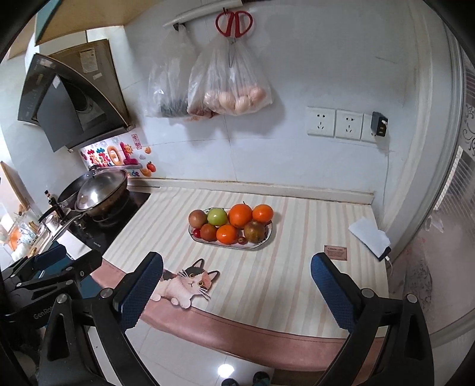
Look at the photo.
Reply with right or left: which side of the white cloth at [375, 239] is the oval plate at [249, 246] on in the image?
Left
right or left: where does the white cloth at [375, 239] have to go to get to the green apple at [216, 215]?
Left
From this view, does the green apple at [216, 215] appear wider than 0.03 m? Write 1 for yes and 0 for no.
1
